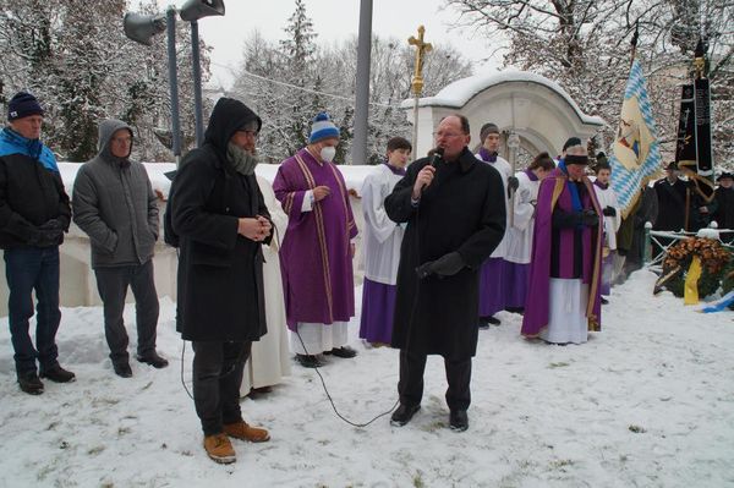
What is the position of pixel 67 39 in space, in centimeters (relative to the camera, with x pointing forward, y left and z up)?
(1506, 783, 535)

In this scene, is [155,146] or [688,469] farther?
[155,146]

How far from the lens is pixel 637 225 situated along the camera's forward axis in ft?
30.5

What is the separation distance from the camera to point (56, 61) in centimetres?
1506

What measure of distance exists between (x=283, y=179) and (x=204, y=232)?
2.00m

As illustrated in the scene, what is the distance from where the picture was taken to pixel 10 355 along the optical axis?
173 inches

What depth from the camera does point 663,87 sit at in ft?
57.5

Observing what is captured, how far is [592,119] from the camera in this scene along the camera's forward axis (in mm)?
10086

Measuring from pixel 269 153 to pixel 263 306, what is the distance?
2103 centimetres

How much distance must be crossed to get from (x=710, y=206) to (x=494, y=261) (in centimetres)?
612

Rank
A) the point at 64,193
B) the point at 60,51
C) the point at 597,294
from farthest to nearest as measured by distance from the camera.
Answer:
the point at 60,51, the point at 597,294, the point at 64,193

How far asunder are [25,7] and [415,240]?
1539 cm

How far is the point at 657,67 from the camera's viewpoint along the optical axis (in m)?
16.4

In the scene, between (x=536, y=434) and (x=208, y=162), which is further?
(x=536, y=434)

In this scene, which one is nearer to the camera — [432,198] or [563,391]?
[432,198]

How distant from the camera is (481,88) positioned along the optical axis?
7746mm

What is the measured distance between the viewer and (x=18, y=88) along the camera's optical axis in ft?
49.1

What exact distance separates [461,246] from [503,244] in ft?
10.1

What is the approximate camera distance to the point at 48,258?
13.3 ft

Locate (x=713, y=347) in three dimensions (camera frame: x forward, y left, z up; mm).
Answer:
(5578, -3362, -1008)

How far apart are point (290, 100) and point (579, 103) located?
12305 mm

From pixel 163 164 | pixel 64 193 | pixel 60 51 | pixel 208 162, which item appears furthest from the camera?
pixel 60 51

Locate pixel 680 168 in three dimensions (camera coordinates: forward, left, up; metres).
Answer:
(9.88, -5.38, 1.30)
